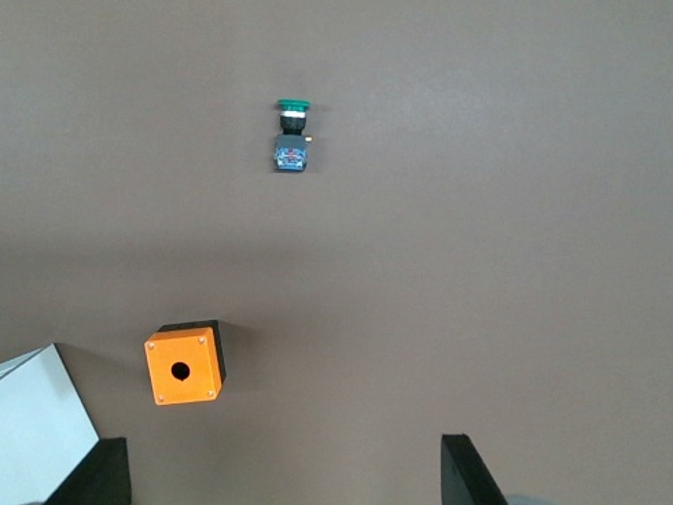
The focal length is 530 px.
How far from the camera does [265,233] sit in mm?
635

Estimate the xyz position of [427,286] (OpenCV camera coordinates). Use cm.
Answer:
(11.0, 4.1, 64.5)

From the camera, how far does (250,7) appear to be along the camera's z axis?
1.939 feet

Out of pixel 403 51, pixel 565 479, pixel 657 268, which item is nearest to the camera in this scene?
pixel 403 51

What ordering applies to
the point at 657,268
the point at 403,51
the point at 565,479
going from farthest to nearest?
the point at 565,479, the point at 657,268, the point at 403,51

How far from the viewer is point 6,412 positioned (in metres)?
0.525

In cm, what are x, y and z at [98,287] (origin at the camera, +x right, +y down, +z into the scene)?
(-29.5, 4.3, 64.7)

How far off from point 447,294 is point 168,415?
0.385 m

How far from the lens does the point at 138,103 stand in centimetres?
60.9

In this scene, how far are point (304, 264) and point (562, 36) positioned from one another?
0.390 metres

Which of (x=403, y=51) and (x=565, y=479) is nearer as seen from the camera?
(x=403, y=51)

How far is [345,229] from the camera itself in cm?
63.4

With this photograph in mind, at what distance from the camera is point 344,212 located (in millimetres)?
631

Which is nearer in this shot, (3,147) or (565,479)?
(3,147)

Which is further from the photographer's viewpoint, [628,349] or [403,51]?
[628,349]

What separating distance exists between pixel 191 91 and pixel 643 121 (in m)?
0.518

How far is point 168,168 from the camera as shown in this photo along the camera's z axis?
2.041ft

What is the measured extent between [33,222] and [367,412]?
474mm

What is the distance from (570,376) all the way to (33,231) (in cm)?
68.5

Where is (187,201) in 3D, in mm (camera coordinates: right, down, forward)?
(-178, -61, 629)

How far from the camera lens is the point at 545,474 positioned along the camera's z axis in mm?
687

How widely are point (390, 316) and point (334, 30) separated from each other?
0.339m

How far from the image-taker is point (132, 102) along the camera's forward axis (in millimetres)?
609
